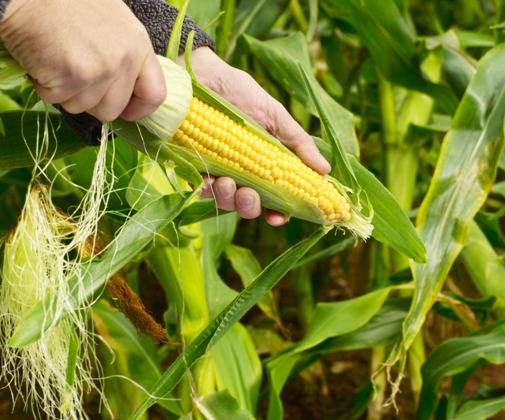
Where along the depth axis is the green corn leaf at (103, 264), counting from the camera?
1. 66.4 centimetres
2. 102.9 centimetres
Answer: 1.
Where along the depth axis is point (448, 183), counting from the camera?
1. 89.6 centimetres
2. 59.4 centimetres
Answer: 1.
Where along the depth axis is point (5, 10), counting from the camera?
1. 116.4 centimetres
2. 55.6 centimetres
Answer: 2.
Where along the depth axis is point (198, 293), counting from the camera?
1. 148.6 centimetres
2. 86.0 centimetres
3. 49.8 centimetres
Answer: 2.
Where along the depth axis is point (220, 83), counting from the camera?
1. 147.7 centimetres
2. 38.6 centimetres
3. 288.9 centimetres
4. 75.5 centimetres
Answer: 4.
